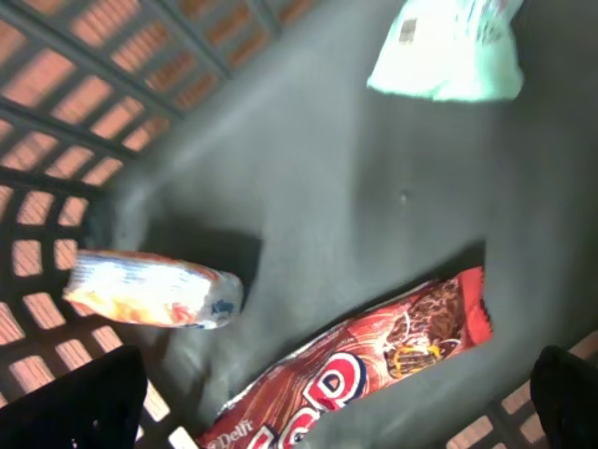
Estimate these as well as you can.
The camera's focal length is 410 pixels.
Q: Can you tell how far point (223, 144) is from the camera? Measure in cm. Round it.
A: 25 centimeters
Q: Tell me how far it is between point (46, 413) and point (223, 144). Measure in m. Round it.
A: 0.20 meters
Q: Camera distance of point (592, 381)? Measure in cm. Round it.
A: 7 centimeters
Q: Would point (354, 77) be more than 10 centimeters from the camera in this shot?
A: Yep
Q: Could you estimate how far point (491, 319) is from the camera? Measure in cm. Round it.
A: 22 centimeters
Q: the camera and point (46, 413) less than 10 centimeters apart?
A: Yep
